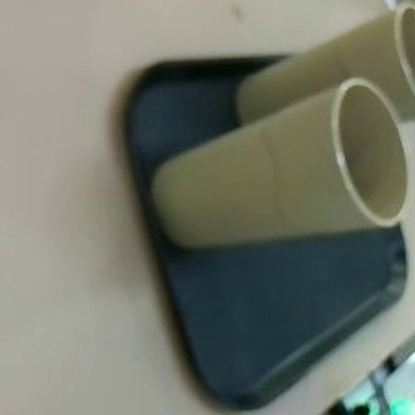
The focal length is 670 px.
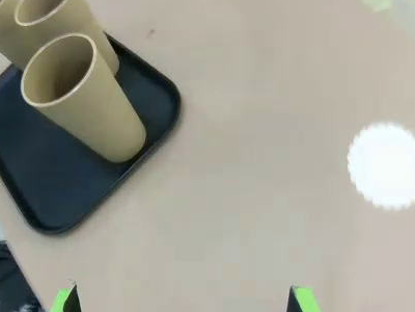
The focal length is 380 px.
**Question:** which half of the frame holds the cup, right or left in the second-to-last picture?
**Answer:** Right

